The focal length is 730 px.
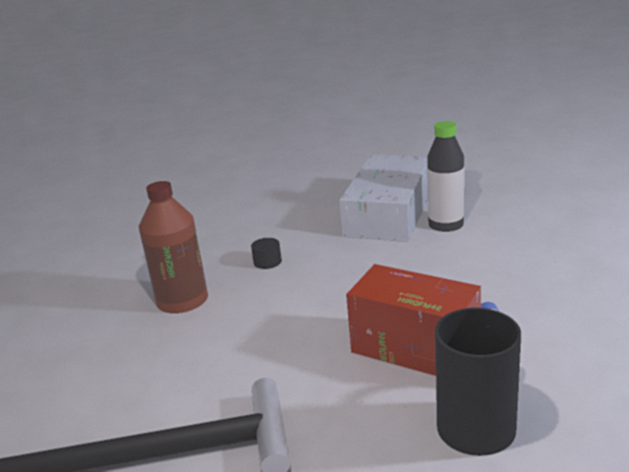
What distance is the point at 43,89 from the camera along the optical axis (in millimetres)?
1935

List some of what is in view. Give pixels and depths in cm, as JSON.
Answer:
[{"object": "bottle", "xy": [172, 252], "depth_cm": 88.0}, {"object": "mug", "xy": [477, 380], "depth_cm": 62.5}, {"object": "box", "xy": [403, 315], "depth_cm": 75.3}]

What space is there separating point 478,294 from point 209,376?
0.997 feet

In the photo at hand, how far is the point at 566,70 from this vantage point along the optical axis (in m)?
1.67

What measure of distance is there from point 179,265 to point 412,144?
615 mm

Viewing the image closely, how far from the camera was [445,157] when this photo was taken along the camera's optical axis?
994mm

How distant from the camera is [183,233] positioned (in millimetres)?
879

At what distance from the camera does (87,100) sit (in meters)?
1.81

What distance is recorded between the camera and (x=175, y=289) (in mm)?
904

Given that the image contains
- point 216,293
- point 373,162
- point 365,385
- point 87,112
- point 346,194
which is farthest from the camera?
point 87,112

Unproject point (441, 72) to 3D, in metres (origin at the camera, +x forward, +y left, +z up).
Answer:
(1.744, -0.304, 0.391)

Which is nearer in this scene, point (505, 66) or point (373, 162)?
point (373, 162)

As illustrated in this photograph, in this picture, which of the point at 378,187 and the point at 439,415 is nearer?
the point at 439,415

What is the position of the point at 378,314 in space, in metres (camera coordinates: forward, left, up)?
(0.769, -0.068, -0.082)

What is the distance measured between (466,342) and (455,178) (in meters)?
0.37

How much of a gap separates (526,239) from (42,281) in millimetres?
676

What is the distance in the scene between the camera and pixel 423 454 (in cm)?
67.3

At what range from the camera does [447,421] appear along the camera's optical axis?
66.6 centimetres
